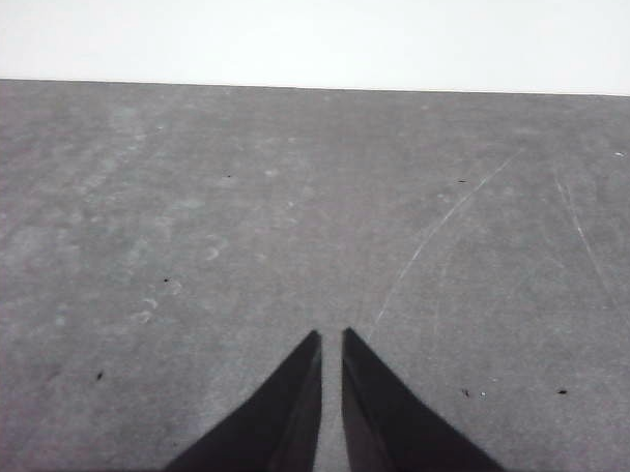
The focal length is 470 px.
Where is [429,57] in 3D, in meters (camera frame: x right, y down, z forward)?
(0.161, -0.251, 0.651)

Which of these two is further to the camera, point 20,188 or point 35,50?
point 35,50

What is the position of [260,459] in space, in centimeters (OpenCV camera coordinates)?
(-0.8, 3.3, 6.9)

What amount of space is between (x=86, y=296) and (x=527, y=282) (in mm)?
298

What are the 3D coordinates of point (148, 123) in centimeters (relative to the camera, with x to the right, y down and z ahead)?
(-19.6, -13.3, 55.8)

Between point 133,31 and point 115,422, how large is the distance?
1.889 ft

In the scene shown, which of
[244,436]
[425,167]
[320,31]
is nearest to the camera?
[244,436]

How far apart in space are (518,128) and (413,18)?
206 mm

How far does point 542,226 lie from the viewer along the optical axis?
38.8cm

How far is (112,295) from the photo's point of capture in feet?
1.014

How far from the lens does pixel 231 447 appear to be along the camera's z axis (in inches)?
2.85

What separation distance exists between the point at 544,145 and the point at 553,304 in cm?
28.7

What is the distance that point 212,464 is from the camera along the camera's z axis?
6.8cm

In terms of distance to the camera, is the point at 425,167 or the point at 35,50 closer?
the point at 425,167

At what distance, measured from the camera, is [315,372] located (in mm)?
101

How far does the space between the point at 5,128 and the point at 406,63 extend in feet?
1.666

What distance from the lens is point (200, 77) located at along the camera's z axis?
0.678 meters

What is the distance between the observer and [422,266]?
0.338 metres

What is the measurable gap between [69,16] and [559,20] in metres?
0.656

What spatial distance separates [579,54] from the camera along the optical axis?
0.641 meters

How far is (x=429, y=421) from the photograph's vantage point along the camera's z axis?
0.078 meters

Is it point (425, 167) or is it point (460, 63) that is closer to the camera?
point (425, 167)

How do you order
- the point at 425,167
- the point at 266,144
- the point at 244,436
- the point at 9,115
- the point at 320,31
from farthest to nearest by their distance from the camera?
1. the point at 320,31
2. the point at 9,115
3. the point at 266,144
4. the point at 425,167
5. the point at 244,436
